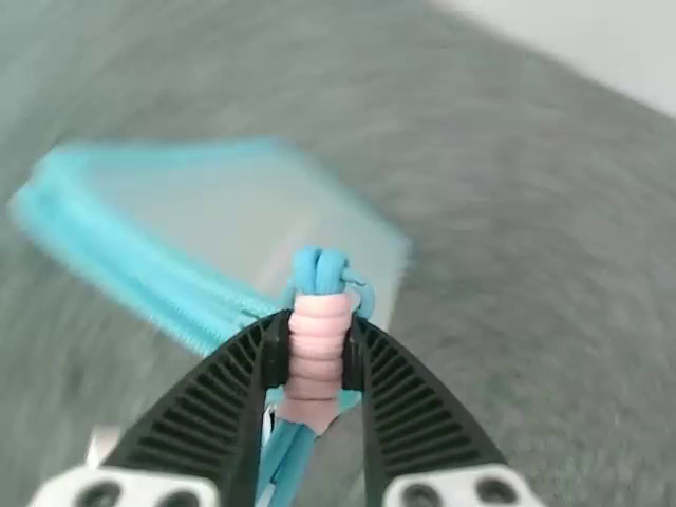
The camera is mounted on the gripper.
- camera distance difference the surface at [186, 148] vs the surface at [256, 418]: 9.6 inches.
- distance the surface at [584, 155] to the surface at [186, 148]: 12.3 inches.
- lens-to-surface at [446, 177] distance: 14.4 inches.
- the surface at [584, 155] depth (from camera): 15.3 inches.
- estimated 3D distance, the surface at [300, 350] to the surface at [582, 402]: 11.4 inches.
